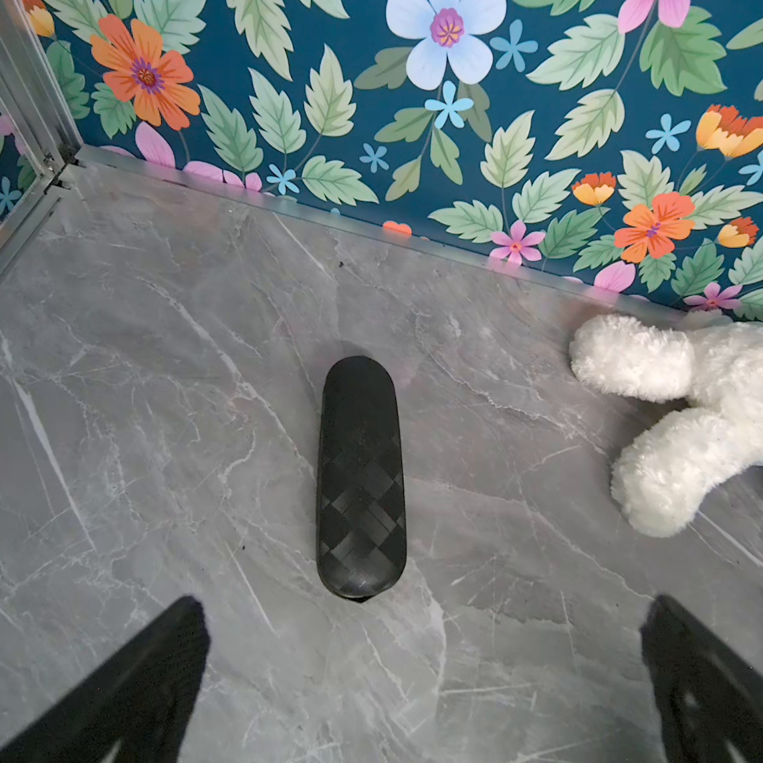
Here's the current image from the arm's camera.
(1) Would a 0.025 metres slot accommodate the black oblong case at column 358, row 477 widthwise? Reply YES or NO.
Solution: NO
